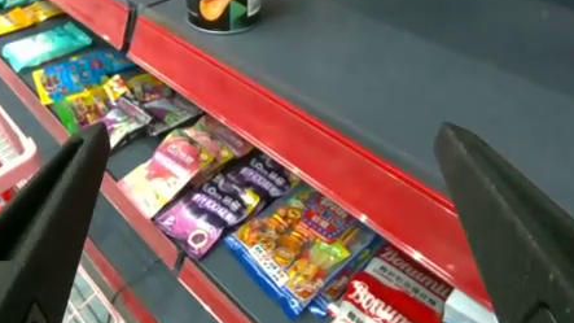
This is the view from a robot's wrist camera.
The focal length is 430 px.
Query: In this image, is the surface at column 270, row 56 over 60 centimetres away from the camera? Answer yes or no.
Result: No
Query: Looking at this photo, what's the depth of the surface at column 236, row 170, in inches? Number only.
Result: 31
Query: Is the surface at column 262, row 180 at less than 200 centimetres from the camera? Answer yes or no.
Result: Yes
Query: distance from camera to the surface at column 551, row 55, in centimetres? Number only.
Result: 36
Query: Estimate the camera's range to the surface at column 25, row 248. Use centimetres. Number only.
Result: 8
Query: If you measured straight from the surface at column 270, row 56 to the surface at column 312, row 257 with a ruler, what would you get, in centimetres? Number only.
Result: 38
